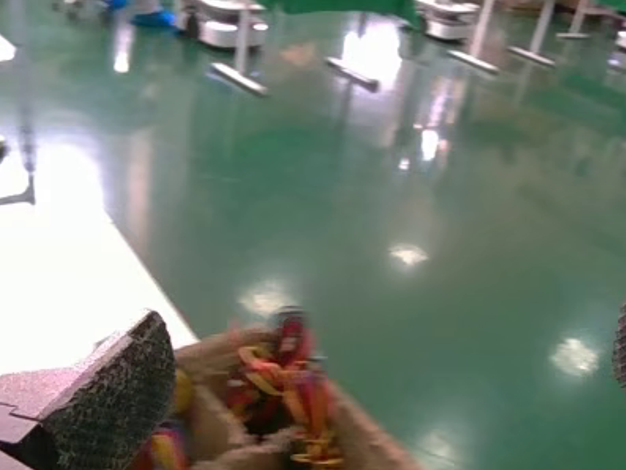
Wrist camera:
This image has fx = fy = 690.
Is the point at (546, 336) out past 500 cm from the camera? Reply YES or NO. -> NO
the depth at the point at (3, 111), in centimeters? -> 300.9 cm
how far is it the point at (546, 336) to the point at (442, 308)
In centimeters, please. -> 34.9 cm
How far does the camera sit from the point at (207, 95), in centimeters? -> 368.0 cm
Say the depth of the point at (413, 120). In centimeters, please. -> 379.1 cm
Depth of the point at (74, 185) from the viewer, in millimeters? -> 2679 mm
